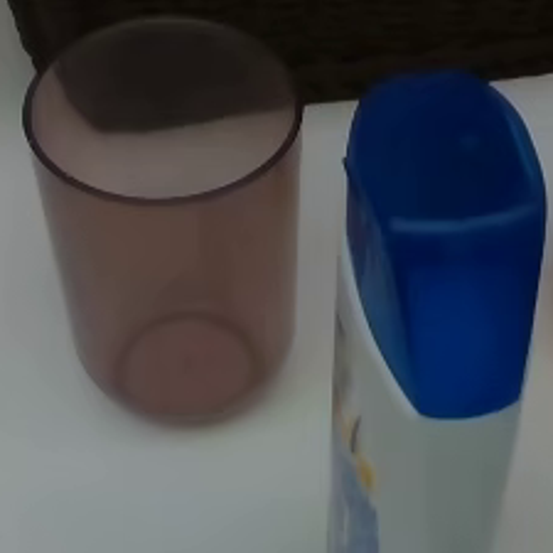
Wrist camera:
Looking at the mauve cup @ (160,126), how wide is it?
A) 64 millimetres B) 42 millimetres
A
Which is closer to the camera if you compare the white blue-capped bottle @ (446,205) and the mauve cup @ (160,126)?
A) the white blue-capped bottle B) the mauve cup
A
Please estimate the real-world length of the mauve cup @ (160,126), taking its longest visible dimension.
A) 208 millimetres B) 58 millimetres C) 110 millimetres
C
